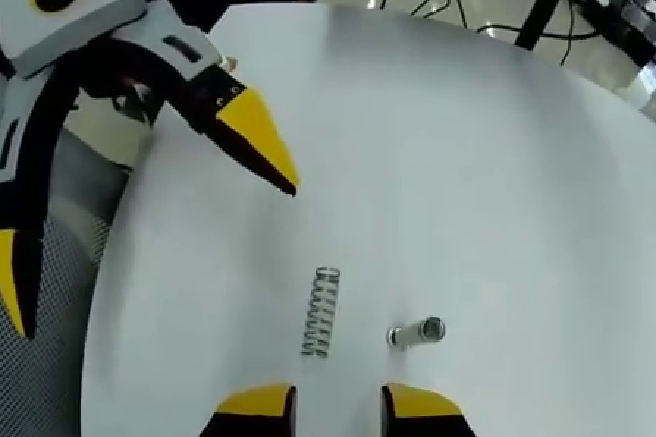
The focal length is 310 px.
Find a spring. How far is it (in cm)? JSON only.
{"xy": [319, 313], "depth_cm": 18.1}
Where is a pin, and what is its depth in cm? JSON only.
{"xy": [417, 332], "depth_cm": 12.7}
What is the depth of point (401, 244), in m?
0.198
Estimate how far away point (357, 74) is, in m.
0.252
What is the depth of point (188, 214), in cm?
20.1
